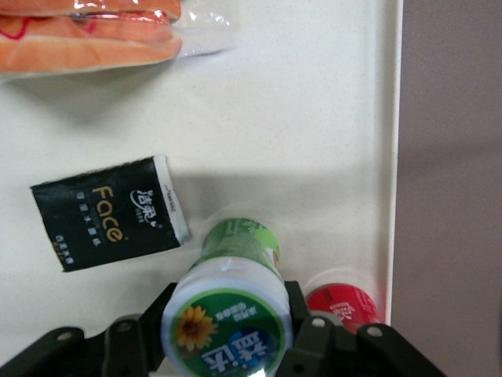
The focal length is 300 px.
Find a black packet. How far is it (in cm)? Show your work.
Position in the image: (109, 211)
Edges: (46, 231), (175, 199)
Size in pixels = √((175 - 46)² + (231 - 199)²) = 133 px
True size ≈ 7.1 cm
Distance from the camera = focal length × true size / size in pixels = 300 × 7.1 / 133 = 16.0 cm
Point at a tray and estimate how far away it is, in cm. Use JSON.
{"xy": [330, 118], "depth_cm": 18.3}
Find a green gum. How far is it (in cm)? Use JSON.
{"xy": [231, 302], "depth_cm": 11.5}
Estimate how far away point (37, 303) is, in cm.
21.1
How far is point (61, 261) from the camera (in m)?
0.17
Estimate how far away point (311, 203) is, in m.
0.19
